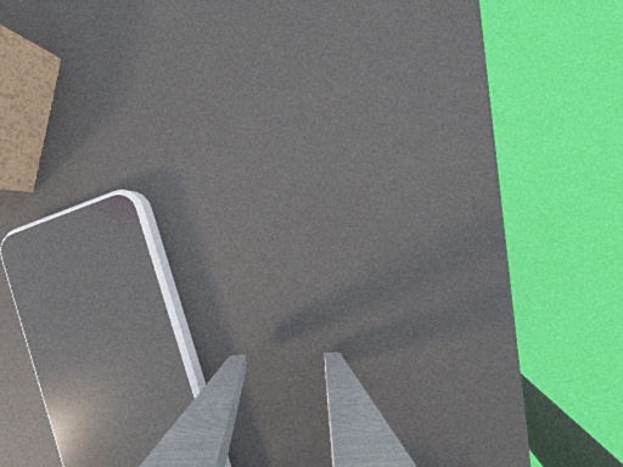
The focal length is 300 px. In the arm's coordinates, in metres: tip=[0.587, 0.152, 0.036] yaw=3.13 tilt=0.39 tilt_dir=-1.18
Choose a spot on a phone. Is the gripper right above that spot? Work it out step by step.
Phone: at (104, 328)
Where the gripper would land: (287, 354)
Gap right in the image ~ -0.075 m
Gap up in the image ~ 0.011 m
Image right, in the arm's axes = (cos(yaw), sin(yaw)) = (cos(3.13), sin(3.13)) = (-1.000, 0.012)
Image up, in the arm's axes = (-sin(yaw), cos(yaw)) = (-0.012, -1.000)
Move = gap right * image right + gap up * image up = -0.075 * (-1.000, 0.012) + 0.011 * (-0.012, -1.000) = (0.075, -0.012) m
Target = tip + move = (0.587, 0.152) + (0.075, -0.012) = (0.662, 0.140) m
Distance to move = sqrt(0.075**2 + (-0.012)**2) = 0.076 m
Lined up (within 0.02 m)? 0.076 >= 0.02, so no
